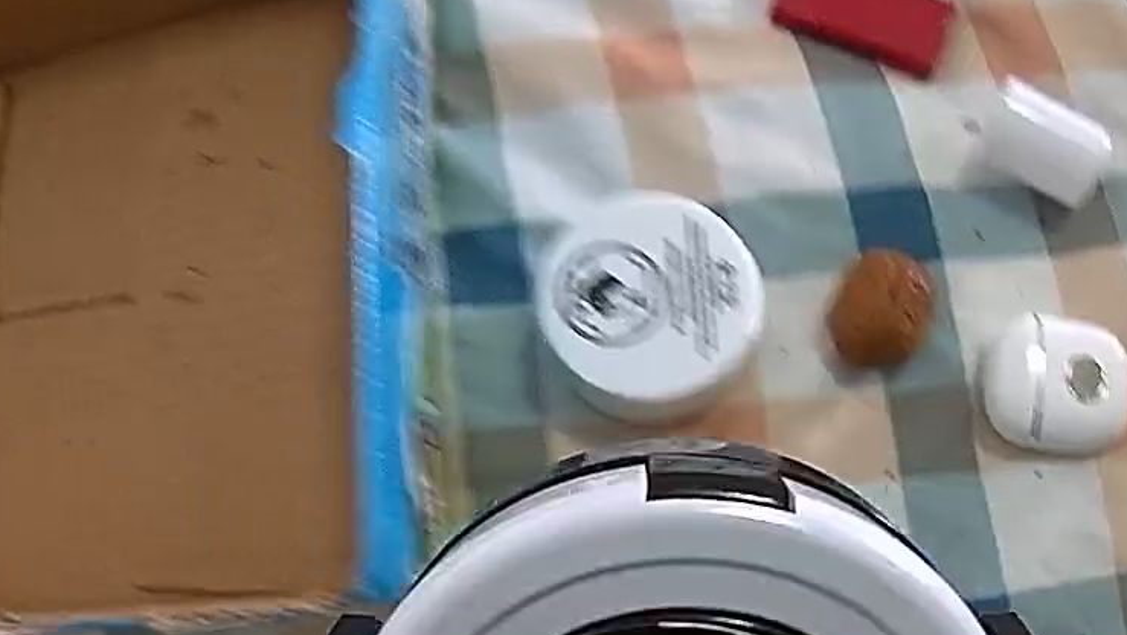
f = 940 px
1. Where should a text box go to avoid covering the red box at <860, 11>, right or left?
Left.
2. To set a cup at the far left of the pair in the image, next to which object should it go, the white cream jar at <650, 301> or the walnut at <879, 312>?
The white cream jar.
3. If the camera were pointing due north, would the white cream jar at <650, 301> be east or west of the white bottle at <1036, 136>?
West.
